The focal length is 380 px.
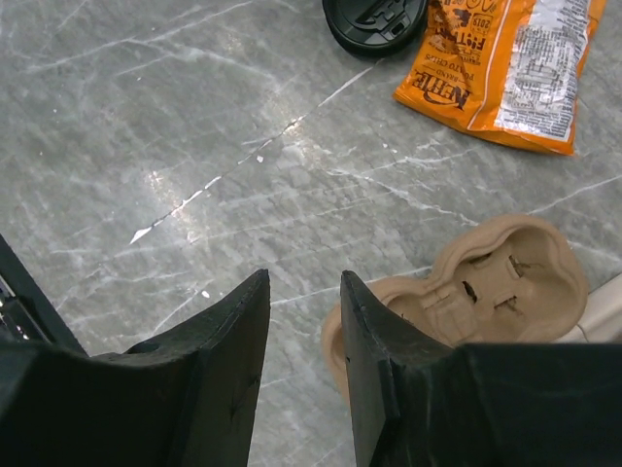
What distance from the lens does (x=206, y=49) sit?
0.370m

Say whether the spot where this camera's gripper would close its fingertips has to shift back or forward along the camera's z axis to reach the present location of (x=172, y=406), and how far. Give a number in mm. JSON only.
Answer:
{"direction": "back", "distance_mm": 93}

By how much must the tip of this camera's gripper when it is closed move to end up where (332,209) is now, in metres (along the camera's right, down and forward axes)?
(0.019, -0.040, 0.223)

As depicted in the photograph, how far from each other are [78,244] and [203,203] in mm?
133

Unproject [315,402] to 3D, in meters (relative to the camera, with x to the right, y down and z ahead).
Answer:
(-0.003, 0.169, 0.377)

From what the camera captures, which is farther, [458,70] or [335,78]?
[335,78]

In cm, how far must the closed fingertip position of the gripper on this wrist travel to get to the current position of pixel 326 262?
22.5

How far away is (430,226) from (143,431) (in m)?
0.346

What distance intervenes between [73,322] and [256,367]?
0.346 meters

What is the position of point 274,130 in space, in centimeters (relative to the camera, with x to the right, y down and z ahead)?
(-4.2, -9.8, 37.1)

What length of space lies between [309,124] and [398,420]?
34.1 cm

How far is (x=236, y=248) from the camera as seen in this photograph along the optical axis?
375 mm

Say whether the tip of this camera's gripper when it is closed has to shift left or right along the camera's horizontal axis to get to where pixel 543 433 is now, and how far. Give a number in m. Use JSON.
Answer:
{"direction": "right", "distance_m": 0.023}

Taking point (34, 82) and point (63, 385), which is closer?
point (63, 385)

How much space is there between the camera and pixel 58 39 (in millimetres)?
372

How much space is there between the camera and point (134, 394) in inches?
1.90

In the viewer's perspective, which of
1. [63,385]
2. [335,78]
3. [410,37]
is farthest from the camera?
[335,78]

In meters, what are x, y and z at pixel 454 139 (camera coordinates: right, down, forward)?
(0.131, -0.089, 0.368)

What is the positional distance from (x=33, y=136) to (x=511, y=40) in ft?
1.509

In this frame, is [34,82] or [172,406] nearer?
[172,406]

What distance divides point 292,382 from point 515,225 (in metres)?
0.251

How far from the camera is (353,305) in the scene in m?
0.107

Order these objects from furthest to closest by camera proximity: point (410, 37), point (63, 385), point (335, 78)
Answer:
point (335, 78)
point (410, 37)
point (63, 385)

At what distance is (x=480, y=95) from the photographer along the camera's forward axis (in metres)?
0.341

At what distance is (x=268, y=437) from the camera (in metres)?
0.379

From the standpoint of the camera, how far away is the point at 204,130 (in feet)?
1.221

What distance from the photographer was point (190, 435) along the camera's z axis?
0.213 ft
